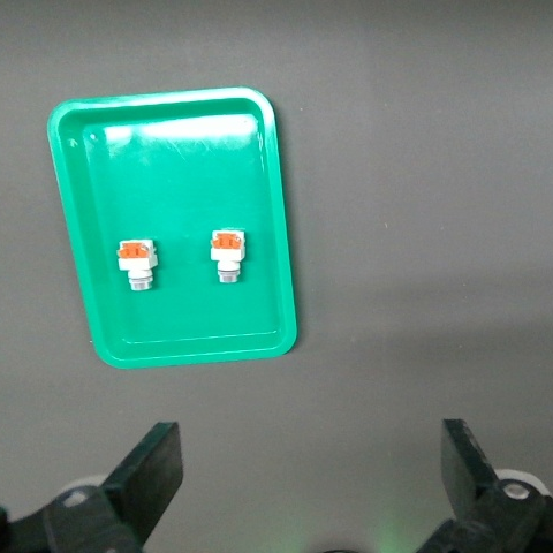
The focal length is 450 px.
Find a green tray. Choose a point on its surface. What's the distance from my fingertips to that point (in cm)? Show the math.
Where the fingertips would meet: at (313, 450), depth ~ 16.4 cm
Green tray: at (172, 167), depth ~ 55.2 cm
Forward = object depth - fingertip depth = 55.2 - 16.4 = 38.8 cm
Right of the fingertips ~ -19.9 cm
Down from the fingertips ~ -20.4 cm
Straight-line distance = sqrt(forward**2 + right**2 + down**2) = sqrt(38.8**2 + (-19.9)**2 + (-20.4)**2) = 48.1 cm
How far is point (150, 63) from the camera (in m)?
0.524
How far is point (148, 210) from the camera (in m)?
0.564
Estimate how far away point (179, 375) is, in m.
0.616
